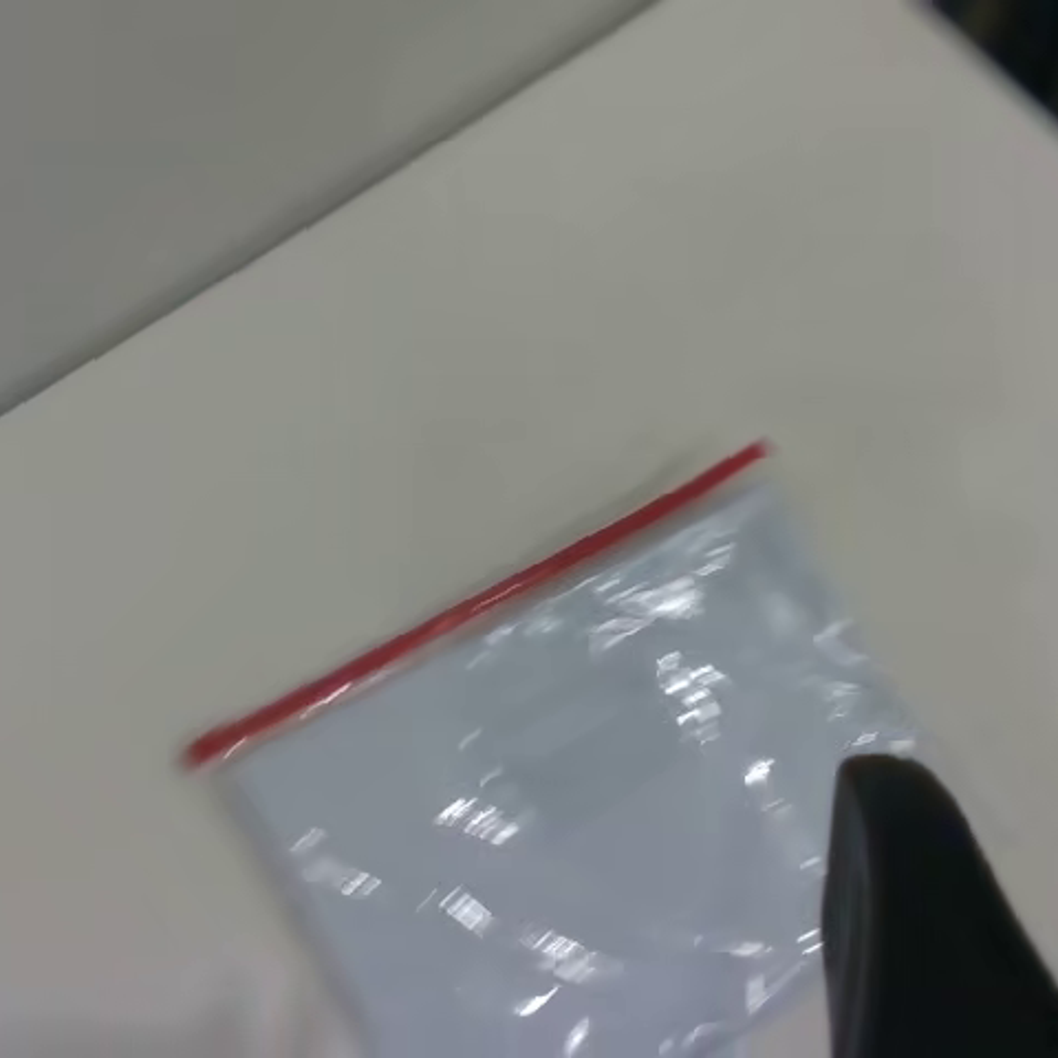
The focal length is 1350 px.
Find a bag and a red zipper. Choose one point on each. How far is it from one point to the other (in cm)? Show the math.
Bag: at (563, 816), depth: about 60.6 cm
Red zipper: at (477, 600), depth: about 63.1 cm
Offset in the image plane: about 10.4 cm
Depth offset = 63.1 - 60.6 = 2.5 cm
Total distance = sqrt(offset in the image plane^2 + depth offset^2) = sqrt(10.4^2 + 2.5^2) = 10.7 cm
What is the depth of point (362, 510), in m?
0.636
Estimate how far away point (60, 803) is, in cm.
56.0
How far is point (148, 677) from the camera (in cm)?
58.7
